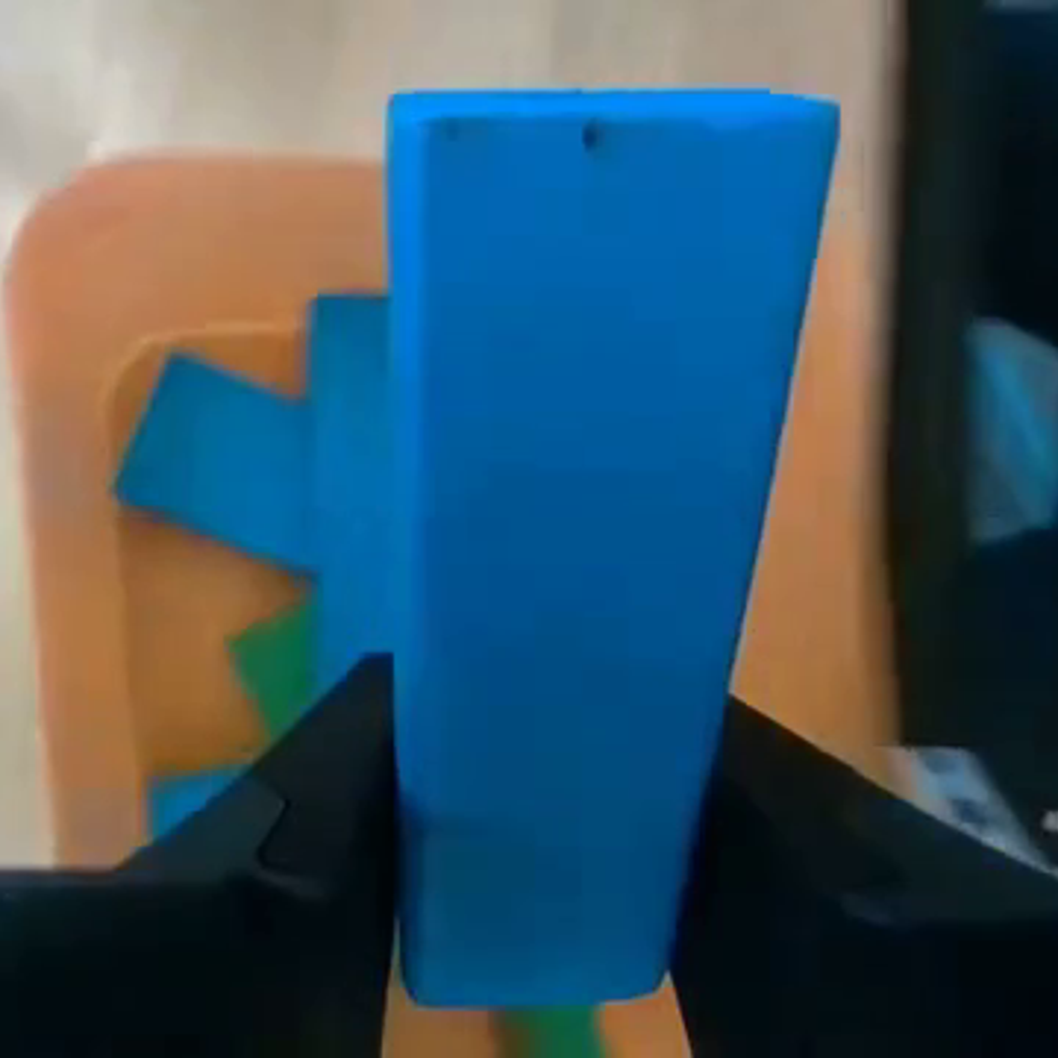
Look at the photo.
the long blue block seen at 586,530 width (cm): 2.5
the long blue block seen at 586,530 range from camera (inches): 2.5
